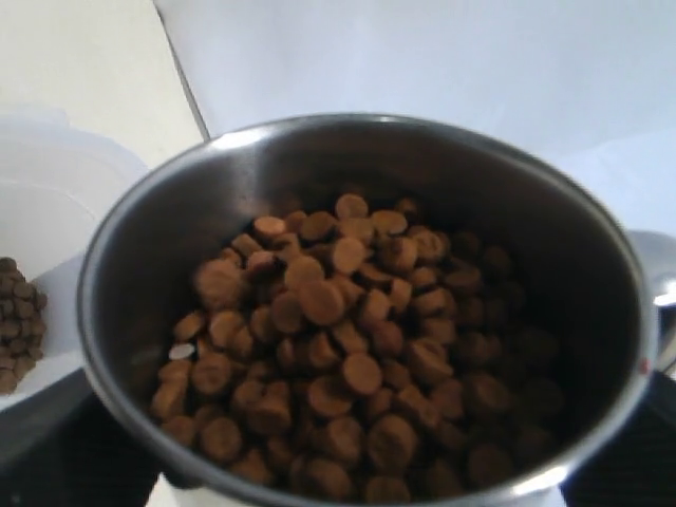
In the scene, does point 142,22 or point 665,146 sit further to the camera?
point 142,22

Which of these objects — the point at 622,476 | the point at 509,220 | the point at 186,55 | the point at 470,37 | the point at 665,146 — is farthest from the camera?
the point at 186,55

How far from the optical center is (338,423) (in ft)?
0.24

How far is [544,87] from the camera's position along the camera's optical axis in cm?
26.3

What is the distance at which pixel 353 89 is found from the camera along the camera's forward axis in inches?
12.89

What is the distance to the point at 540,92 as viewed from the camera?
26.5cm

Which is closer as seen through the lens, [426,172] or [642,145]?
[426,172]

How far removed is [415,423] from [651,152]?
0.23 m

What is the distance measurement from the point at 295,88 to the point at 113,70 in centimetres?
13.9

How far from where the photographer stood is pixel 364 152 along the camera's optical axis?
4.73 inches

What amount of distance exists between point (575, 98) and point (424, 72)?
0.08 m

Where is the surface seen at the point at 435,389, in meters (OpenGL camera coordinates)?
(0.016, -0.025, -0.083)

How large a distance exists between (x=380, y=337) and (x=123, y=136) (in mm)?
334

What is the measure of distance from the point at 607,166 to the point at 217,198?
0.699 feet

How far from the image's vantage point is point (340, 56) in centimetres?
32.7

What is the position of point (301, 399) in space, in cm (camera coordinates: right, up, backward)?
(-0.5, -2.5, -7.9)

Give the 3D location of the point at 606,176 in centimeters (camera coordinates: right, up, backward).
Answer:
(13.2, 2.8, -25.7)

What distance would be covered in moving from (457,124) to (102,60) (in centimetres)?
25.9

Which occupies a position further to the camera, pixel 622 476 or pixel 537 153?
pixel 537 153

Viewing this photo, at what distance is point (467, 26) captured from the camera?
277mm

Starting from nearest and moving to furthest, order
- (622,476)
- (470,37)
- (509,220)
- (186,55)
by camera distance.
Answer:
(622,476) < (509,220) < (470,37) < (186,55)

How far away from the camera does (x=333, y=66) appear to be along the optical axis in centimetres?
33.1

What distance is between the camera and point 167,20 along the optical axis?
16.58 inches
